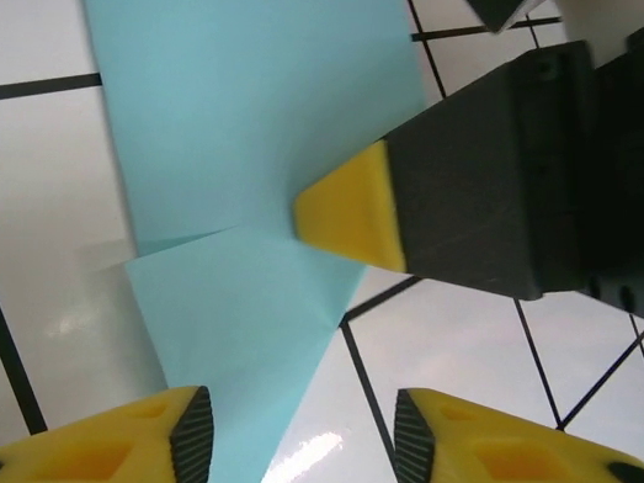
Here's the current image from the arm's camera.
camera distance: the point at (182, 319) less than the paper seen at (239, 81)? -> Yes
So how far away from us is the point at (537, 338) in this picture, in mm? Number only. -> 245
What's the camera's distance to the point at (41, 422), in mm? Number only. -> 120
